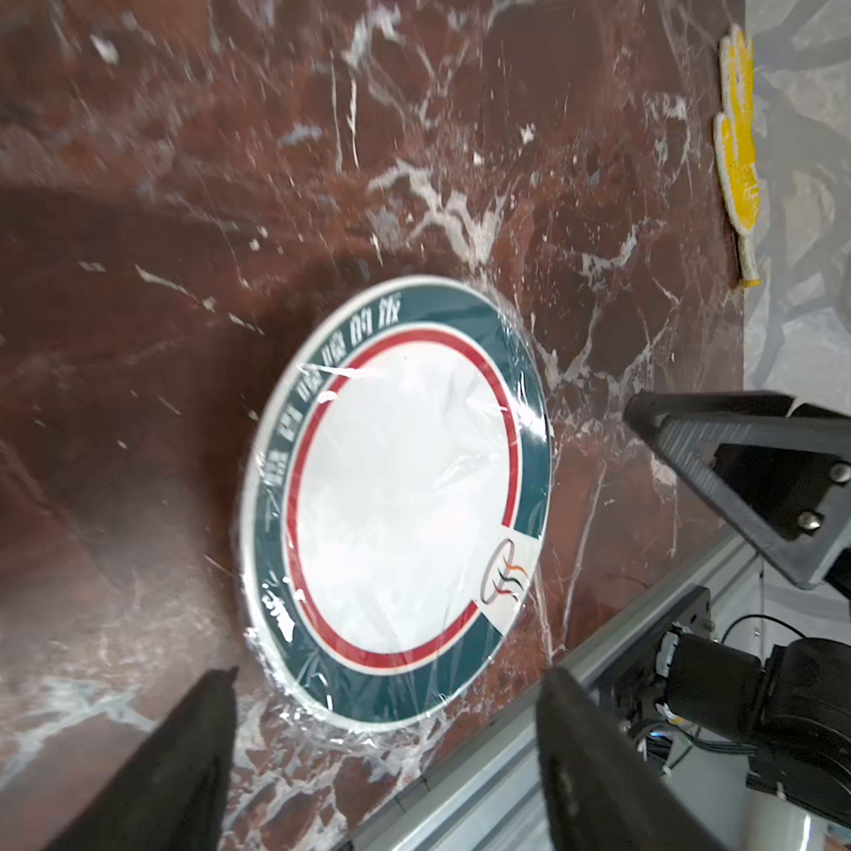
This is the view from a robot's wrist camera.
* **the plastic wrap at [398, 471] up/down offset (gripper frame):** 3 cm down
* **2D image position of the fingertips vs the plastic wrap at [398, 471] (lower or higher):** lower
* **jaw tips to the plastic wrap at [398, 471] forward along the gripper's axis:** 12 cm
